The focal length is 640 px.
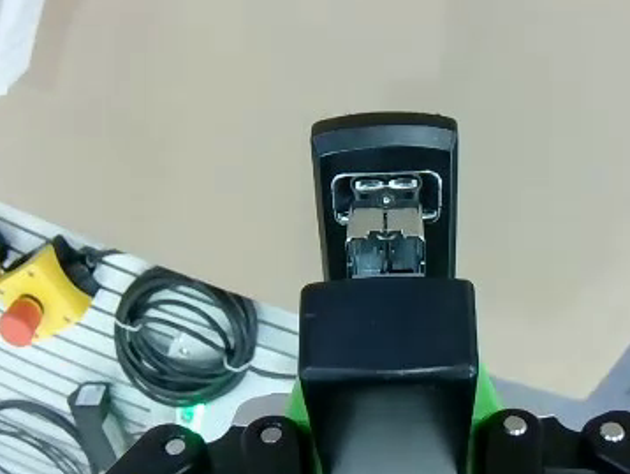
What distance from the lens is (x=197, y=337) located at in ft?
2.020

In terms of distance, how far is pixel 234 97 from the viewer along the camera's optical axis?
40.0 centimetres

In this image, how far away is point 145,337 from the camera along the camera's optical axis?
2.130ft

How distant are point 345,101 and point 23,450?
690 mm

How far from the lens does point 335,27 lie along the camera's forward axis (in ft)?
1.227

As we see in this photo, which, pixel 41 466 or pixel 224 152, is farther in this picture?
pixel 41 466

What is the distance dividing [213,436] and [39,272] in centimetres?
23.6

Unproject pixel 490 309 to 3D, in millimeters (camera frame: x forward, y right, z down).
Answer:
(472, 132, 56)

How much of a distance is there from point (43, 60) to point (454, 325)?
381 millimetres

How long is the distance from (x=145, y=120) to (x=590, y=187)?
30.8cm

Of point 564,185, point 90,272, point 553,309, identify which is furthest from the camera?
point 90,272

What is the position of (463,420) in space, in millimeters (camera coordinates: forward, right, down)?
(104, 25, 31)

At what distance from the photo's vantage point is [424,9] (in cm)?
36.5

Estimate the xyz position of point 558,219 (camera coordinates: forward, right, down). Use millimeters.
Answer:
(431, 172, -11)

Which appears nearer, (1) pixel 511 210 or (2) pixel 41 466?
(1) pixel 511 210

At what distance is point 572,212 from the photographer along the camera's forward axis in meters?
0.428

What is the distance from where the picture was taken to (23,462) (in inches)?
31.64

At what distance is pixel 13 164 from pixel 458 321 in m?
0.418

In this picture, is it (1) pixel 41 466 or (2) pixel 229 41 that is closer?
(2) pixel 229 41

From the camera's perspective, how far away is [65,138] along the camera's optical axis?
1.378 ft

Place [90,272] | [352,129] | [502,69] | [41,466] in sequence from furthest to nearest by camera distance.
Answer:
[41,466]
[90,272]
[502,69]
[352,129]

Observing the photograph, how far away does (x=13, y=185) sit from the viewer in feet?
1.448

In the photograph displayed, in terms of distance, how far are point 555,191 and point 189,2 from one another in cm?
27.4
